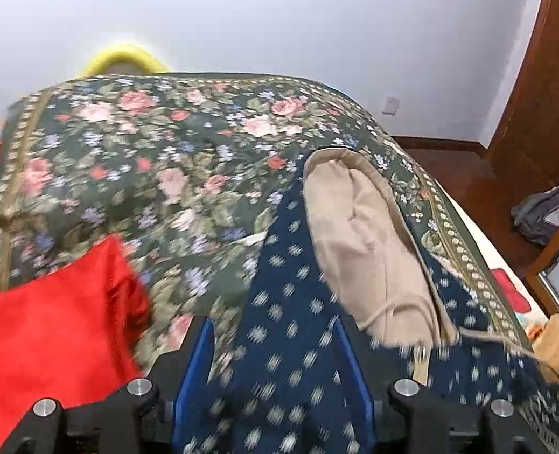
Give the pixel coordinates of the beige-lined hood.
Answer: (358,228)
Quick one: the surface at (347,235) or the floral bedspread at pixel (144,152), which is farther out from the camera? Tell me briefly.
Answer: The floral bedspread at pixel (144,152) is more distant.
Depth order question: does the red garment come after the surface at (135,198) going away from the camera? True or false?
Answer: False.
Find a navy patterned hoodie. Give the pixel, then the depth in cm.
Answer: (288,356), 23.4cm
